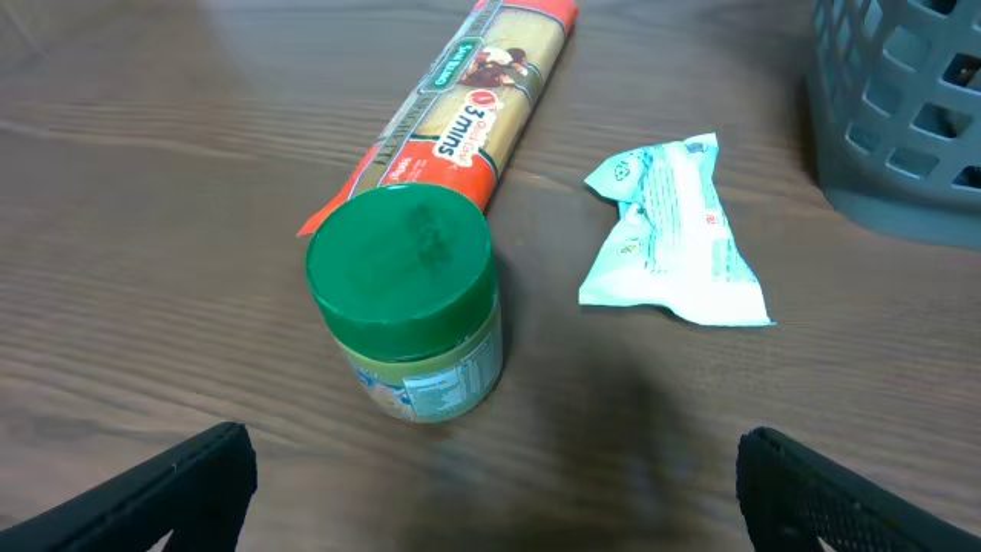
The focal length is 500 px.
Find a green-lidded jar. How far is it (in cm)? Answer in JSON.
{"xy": [400, 255], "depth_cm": 17.1}
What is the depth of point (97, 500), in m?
0.064
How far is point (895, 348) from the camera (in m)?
0.228
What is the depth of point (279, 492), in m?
0.203
